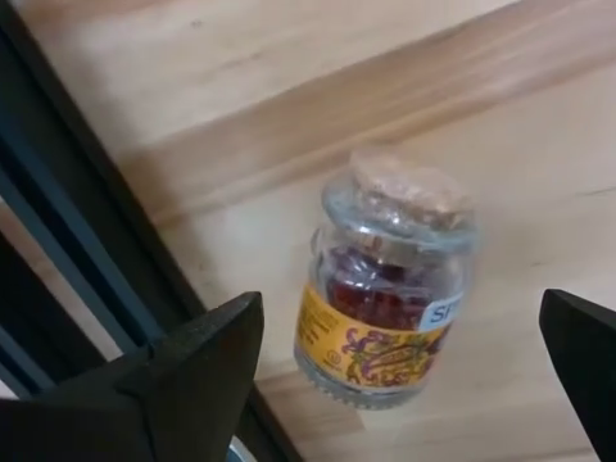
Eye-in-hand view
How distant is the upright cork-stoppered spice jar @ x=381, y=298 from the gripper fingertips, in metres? About 0.010 m
